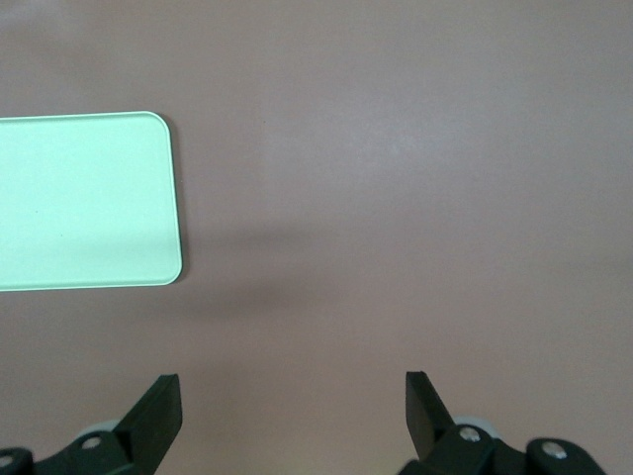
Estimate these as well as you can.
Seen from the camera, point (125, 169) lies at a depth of 585 millimetres.
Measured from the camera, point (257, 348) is 627 millimetres away.
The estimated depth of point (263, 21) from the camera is 554 millimetres.
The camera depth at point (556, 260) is 597 millimetres.
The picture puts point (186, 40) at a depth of 560 millimetres.
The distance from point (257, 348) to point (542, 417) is 490 millimetres.
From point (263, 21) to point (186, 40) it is 117 millimetres.
